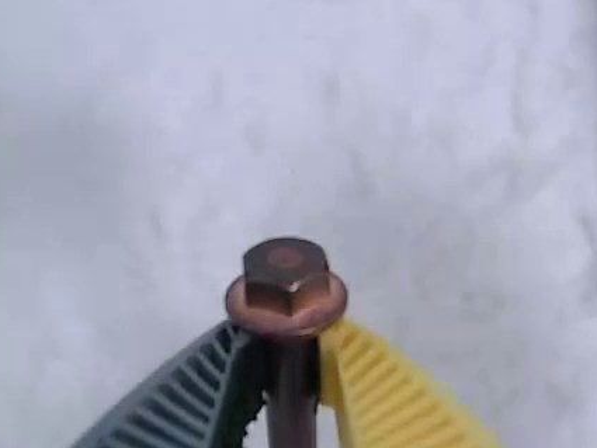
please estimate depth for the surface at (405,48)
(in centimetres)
18.4
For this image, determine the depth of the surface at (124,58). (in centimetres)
18.9
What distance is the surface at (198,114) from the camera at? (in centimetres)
19.1
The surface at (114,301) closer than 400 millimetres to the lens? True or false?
True.
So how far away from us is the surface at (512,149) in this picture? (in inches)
7.5
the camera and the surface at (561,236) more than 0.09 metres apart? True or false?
True.
